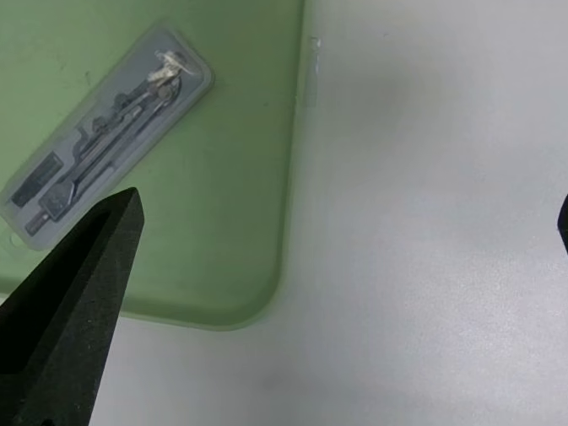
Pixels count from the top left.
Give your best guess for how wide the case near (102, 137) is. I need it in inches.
1.5 in.
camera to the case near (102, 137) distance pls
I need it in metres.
0.256 m.
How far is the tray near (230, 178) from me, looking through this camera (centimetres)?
26.2 cm.
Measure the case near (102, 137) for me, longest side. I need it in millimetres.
125 mm.
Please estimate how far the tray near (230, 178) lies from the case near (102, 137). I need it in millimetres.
62 mm.
